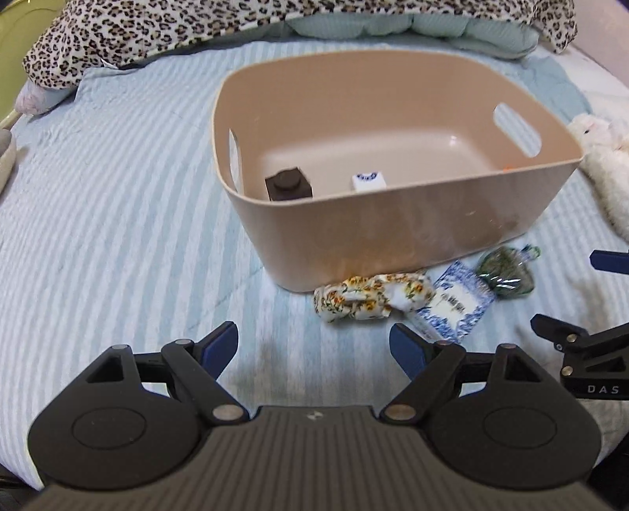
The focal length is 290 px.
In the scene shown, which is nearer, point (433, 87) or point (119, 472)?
point (119, 472)

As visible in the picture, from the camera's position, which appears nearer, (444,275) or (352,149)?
(444,275)

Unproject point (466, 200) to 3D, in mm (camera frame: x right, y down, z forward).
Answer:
(88, -32, 153)

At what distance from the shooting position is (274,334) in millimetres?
212

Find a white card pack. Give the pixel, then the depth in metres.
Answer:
(368, 181), 0.278 metres

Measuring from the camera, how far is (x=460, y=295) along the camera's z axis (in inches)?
7.93

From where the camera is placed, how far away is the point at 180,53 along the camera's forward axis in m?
0.517

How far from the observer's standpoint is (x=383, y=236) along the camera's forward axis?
0.547 feet

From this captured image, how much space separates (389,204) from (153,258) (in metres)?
0.218

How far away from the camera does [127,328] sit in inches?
8.33

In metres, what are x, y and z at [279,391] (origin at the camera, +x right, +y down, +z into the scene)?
(-0.025, 0.095, 0.190)

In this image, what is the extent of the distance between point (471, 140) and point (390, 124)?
0.359 feet

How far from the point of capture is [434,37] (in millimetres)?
581

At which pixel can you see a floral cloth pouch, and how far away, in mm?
[369, 298], 173 mm

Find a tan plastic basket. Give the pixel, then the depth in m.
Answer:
(393,235), 0.168 m

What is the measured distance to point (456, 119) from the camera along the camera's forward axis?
0.316 metres

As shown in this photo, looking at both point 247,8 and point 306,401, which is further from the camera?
point 247,8

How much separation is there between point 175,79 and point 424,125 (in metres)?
0.478

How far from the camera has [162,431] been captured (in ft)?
0.158

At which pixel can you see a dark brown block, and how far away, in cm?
[289, 183], 24.0 cm

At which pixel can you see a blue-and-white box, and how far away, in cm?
(453, 307), 19.6 cm

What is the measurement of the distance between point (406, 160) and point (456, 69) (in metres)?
0.135
